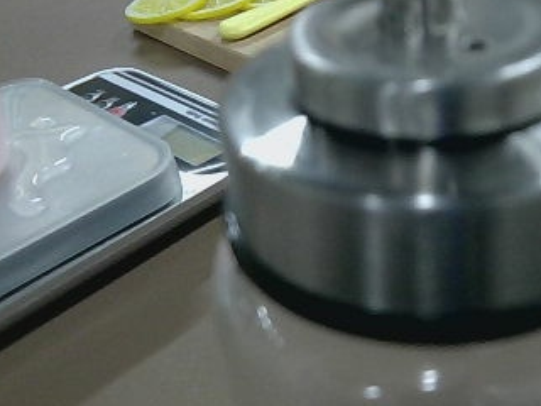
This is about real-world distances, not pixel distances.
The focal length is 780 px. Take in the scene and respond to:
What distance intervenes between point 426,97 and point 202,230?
25.5 centimetres

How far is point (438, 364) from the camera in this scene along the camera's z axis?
160mm

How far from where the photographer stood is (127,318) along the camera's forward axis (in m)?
0.31

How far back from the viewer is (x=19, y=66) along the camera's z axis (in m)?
0.54

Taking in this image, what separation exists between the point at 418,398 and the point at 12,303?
0.19m

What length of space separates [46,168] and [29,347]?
0.08 meters

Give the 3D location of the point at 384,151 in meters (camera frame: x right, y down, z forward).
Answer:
(0.017, -0.008, 0.113)

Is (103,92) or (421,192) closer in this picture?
(421,192)

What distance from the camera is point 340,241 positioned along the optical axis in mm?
119

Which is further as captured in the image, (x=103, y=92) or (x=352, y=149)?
(x=103, y=92)

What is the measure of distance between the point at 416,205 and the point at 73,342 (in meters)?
0.22

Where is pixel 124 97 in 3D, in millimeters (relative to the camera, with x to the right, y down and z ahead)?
(-77, -57, 427)

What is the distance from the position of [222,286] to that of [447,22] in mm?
228

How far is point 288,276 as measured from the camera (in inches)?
5.12

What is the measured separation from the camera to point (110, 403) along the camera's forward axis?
0.918ft

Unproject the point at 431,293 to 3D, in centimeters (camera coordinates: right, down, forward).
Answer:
(2.6, 1.5, 12.7)

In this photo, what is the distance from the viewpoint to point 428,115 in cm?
10.6

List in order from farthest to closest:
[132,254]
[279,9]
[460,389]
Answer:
[279,9], [132,254], [460,389]

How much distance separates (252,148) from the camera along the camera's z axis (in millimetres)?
118

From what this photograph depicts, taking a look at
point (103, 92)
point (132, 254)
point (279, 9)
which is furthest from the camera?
point (279, 9)

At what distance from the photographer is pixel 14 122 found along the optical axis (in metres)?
0.38

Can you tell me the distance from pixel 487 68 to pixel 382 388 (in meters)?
0.08

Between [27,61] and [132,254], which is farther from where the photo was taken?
[27,61]
